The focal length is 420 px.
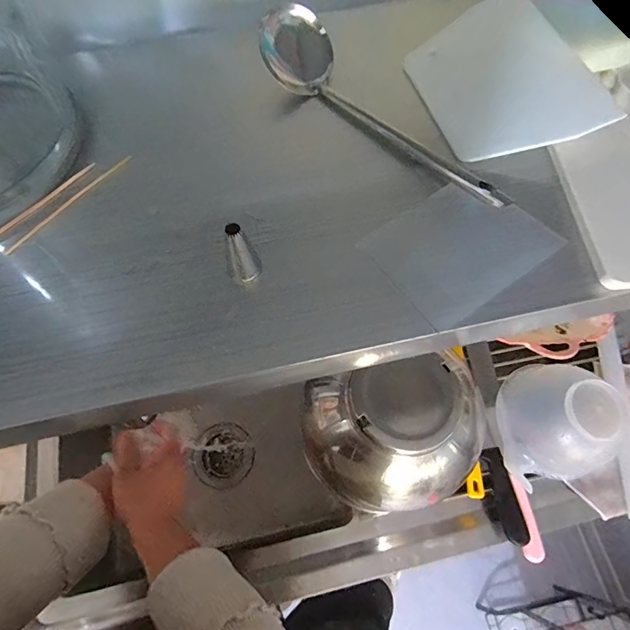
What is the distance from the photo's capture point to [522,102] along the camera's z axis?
0.27 meters

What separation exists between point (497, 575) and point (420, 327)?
1249 mm

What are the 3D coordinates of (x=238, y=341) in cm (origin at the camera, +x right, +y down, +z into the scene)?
(-4.1, 1.4, 22.2)

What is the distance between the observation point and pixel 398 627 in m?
1.17

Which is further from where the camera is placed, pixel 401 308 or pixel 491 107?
pixel 491 107

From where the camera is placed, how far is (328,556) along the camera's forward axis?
0.55 metres

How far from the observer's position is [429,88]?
0.952ft

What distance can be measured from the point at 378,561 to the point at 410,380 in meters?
0.27

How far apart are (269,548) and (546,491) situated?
0.38 m

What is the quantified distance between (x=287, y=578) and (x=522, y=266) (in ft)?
1.62

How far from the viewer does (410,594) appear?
3.962 feet

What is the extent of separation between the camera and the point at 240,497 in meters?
0.72

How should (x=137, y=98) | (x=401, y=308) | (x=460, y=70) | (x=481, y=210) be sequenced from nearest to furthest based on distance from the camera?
1. (x=401, y=308)
2. (x=481, y=210)
3. (x=460, y=70)
4. (x=137, y=98)

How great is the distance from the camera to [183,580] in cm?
40.9

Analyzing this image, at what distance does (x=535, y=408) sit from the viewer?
0.55 metres

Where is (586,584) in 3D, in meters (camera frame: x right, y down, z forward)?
(0.710, 0.703, 1.099)

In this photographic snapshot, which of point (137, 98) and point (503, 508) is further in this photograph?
point (503, 508)

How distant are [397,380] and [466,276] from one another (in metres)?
0.21

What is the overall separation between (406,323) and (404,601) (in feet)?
4.23

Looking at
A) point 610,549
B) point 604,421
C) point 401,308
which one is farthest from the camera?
point 610,549

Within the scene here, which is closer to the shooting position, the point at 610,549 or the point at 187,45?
the point at 187,45

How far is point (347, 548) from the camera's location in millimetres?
552

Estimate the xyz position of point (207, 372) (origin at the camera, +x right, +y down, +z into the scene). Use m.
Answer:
(-0.055, 0.029, 0.215)
